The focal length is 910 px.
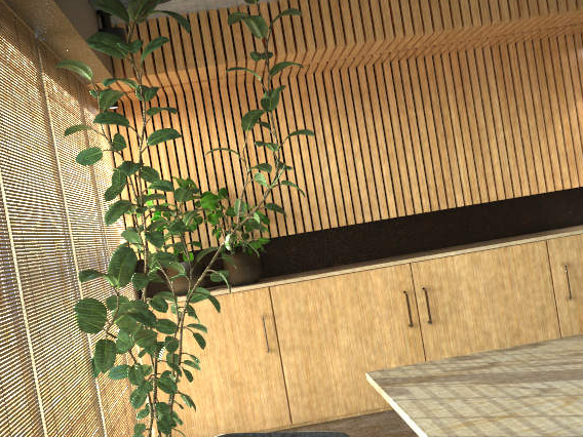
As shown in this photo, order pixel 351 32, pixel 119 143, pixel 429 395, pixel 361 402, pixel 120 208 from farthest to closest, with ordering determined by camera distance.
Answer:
pixel 361 402 → pixel 351 32 → pixel 119 143 → pixel 120 208 → pixel 429 395

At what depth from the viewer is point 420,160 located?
27.8ft

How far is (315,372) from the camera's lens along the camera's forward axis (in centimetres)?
776

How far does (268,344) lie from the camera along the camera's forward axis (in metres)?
7.74

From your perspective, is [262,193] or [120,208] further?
[262,193]

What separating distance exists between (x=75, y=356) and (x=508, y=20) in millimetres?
4475

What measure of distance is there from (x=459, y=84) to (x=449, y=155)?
2.17 ft

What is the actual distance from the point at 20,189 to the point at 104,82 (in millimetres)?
898

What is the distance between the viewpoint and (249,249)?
7.96 m

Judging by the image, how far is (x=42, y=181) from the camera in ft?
16.2

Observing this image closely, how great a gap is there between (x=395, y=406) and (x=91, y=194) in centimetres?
357

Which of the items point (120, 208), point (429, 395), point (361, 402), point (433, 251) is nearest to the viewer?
point (429, 395)

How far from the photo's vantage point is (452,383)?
3921 millimetres

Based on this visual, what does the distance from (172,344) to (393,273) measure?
8.28 ft

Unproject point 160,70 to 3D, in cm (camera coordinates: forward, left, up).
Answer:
(720, 102, 116)

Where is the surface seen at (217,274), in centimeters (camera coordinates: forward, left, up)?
(588, 48, -36)

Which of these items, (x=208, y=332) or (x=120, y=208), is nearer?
(x=120, y=208)

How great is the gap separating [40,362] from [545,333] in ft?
16.6

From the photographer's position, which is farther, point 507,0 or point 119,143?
point 507,0

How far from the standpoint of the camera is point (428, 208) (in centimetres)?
847

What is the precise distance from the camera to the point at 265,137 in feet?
27.5

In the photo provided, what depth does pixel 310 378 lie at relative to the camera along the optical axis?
776 cm

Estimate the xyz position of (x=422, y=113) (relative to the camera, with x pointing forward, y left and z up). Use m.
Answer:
(8.47, -1.22, 0.97)
